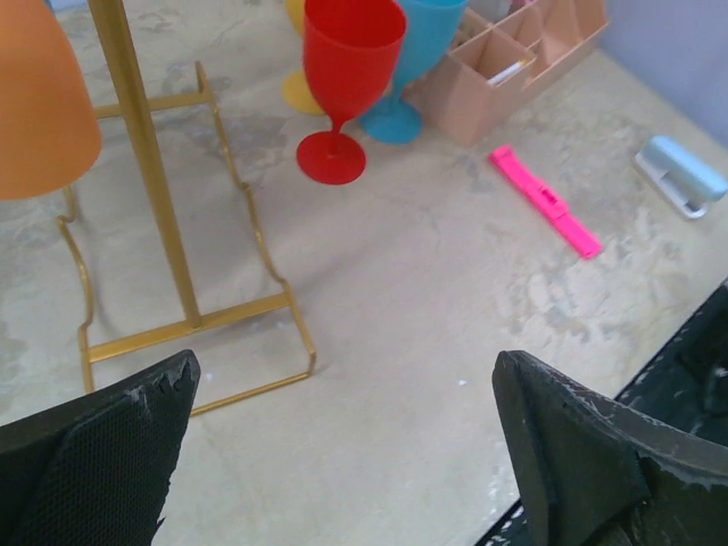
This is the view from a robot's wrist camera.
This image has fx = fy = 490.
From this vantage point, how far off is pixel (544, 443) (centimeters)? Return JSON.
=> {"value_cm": 11.9}
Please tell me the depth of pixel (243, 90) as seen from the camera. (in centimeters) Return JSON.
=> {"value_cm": 55.5}
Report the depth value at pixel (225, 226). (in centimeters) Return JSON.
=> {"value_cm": 46.3}
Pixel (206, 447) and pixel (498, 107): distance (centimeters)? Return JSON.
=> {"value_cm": 44.9}
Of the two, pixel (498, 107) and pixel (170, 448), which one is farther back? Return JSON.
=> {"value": "pixel (498, 107)"}
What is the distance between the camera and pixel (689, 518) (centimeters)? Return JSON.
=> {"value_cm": 6.3}
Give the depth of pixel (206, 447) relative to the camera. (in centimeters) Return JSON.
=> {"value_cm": 36.6}
